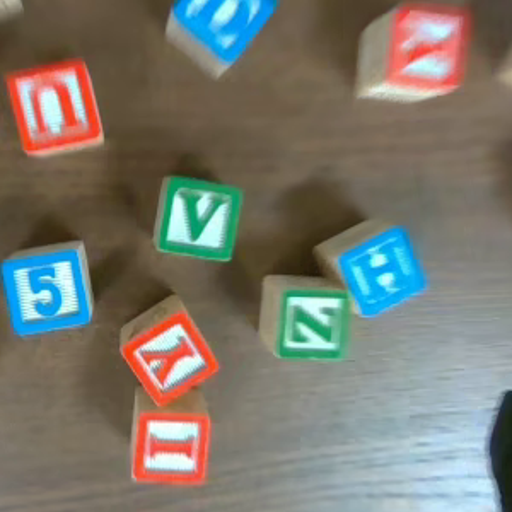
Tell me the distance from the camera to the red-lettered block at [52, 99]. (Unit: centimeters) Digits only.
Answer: 21.1
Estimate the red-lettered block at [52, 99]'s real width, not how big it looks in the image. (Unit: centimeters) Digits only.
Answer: 3.0
